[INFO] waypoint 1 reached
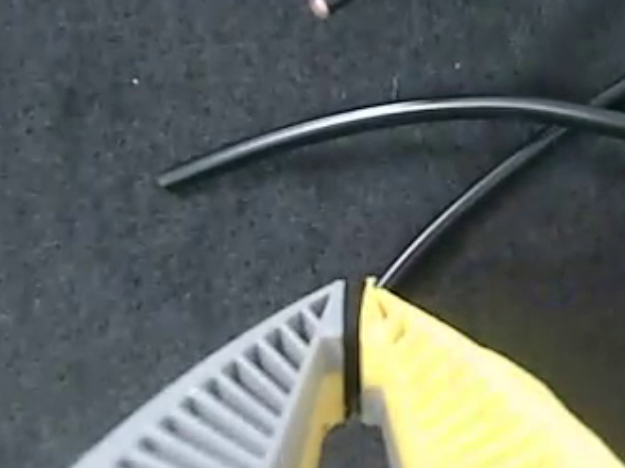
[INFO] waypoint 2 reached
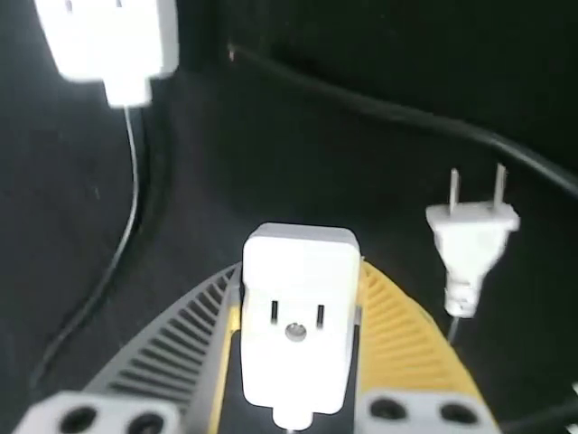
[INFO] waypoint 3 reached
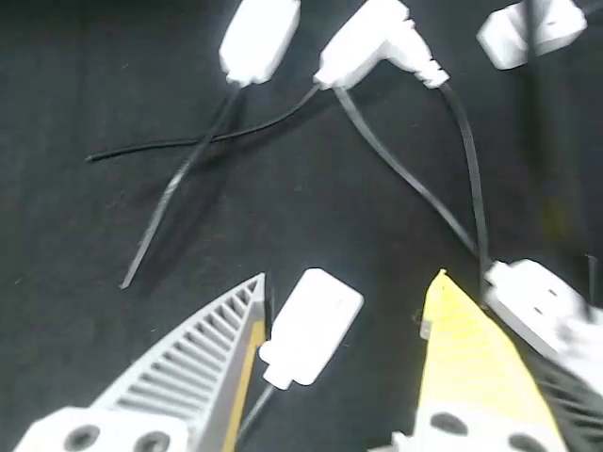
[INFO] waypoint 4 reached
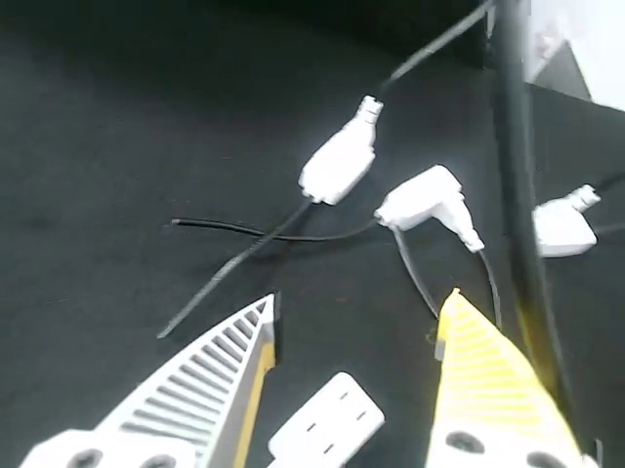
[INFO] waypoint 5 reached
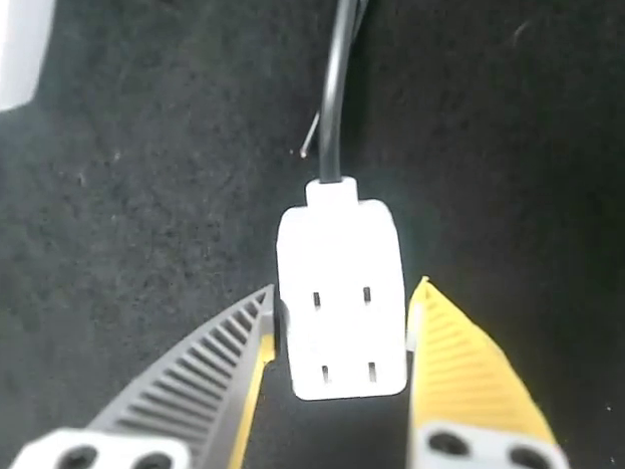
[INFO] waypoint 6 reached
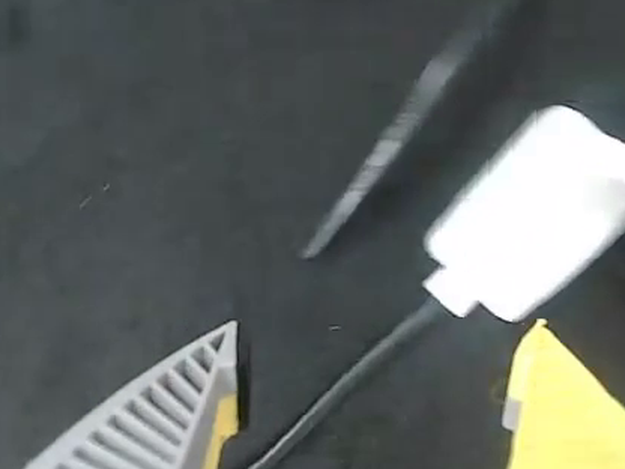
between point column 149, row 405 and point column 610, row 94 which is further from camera Point column 610, row 94.
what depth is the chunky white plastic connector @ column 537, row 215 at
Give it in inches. 6.6 in.
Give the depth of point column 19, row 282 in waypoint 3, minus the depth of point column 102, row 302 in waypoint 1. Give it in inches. 2.8 in.
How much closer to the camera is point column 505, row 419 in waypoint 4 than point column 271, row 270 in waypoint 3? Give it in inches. 5.7 in.
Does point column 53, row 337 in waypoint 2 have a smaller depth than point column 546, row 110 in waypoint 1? No.
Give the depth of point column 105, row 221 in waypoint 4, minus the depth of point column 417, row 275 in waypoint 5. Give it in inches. 4.9 in.
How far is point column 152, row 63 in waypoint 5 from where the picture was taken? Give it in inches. 4.2 in.
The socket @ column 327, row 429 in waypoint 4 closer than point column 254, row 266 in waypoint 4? Yes.
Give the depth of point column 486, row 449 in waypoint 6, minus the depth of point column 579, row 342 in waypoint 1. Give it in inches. 2.4 in.
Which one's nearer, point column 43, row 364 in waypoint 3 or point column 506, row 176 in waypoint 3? Point column 43, row 364 in waypoint 3.
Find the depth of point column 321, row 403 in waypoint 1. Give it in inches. 4.5 in.
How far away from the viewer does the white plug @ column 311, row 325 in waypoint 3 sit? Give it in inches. 8.0 in.
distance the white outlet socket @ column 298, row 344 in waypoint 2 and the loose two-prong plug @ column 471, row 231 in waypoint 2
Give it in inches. 2.4 in.
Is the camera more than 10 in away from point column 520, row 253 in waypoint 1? No.
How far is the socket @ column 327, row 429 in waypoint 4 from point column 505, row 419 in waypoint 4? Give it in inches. 5.5 in.
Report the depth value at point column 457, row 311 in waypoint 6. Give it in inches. 7.1 in.
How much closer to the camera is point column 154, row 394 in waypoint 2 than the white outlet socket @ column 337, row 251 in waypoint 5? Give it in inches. 1.1 in.
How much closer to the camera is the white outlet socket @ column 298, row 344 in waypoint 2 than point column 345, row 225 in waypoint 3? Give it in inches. 4.5 in.
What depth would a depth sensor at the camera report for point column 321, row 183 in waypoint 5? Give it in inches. 4.2 in.
